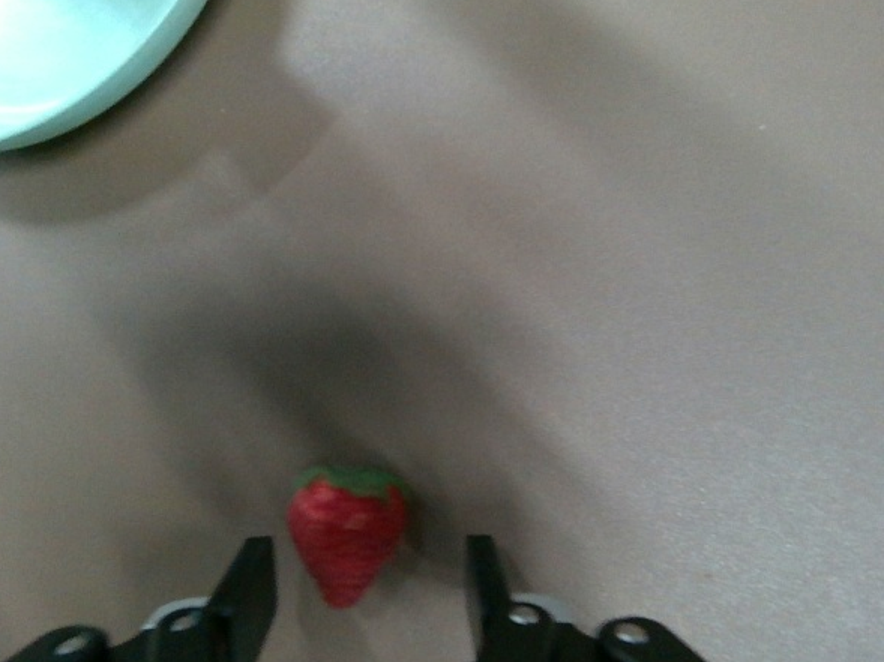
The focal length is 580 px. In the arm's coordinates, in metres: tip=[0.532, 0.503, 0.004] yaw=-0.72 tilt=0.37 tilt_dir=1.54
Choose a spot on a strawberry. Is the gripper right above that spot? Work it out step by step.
Strawberry: at (348, 511)
Spot straight below the gripper: (369, 566)
Gap right in the picture ≈ -0.002 m
Gap up in the picture ≈ 0.017 m
Picture right, in the arm's axes = (cos(yaw), sin(yaw)) = (cos(-0.72), sin(-0.72)) = (0.752, -0.659)
Picture up, in the arm's axes = (-sin(yaw), cos(yaw)) = (0.659, 0.752)
Move = gap right · picture right + gap up · picture up = -0.002 · (0.752, -0.659) + 0.017 · (0.659, 0.752) = (0.010, 0.014) m
Target = tip + move = (0.532, 0.503) + (0.010, 0.014) = (0.542, 0.517) m
Distance to move = √(0.010² + 0.014²) = 0.017 m
Lined up (within 0.02 m)? 0.017 < 0.02, so yes
